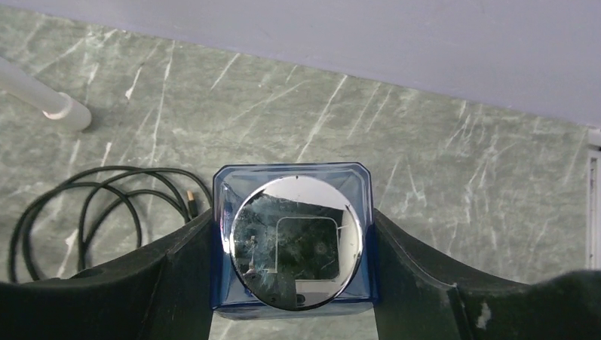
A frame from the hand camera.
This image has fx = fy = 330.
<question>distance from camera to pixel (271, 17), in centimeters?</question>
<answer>About 37 centimeters.</answer>
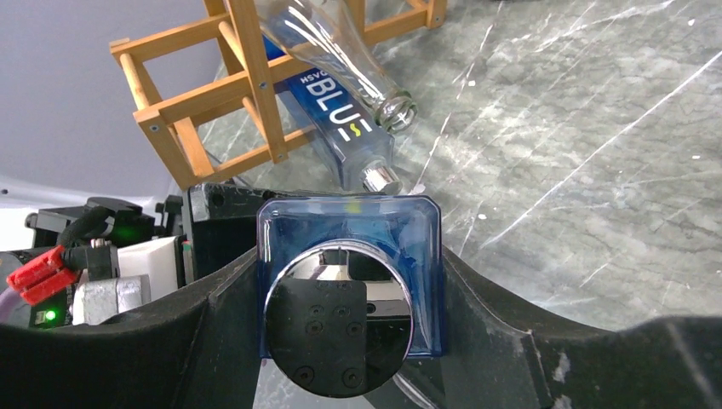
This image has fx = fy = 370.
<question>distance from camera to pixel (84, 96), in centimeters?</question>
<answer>About 59 centimeters.</answer>
